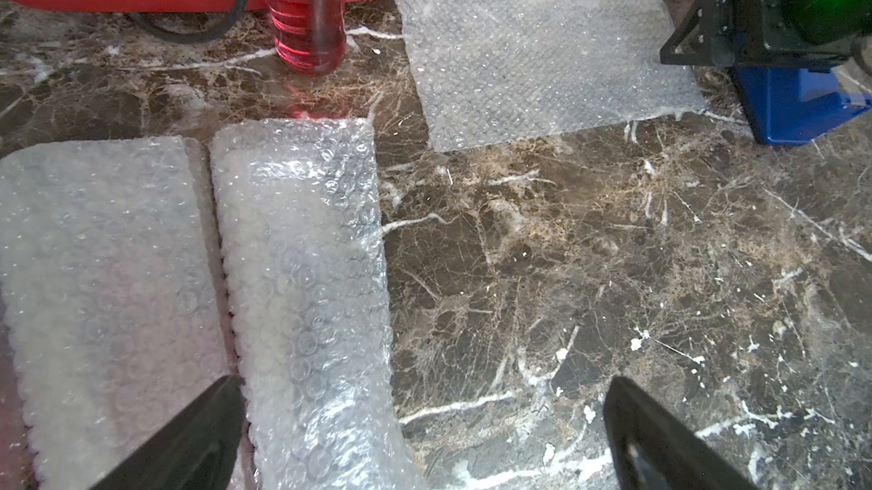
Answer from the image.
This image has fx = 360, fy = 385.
TCP lateral offset to the bubble wrap at (537, 26) - right 11.2 centimetres
vertical gripper jog to the bubble wrap at (537, 26) in wrist frame - up 6.4 centimetres
remaining TCP advance to the bubble wrap at (537, 26) - 32.5 centimetres
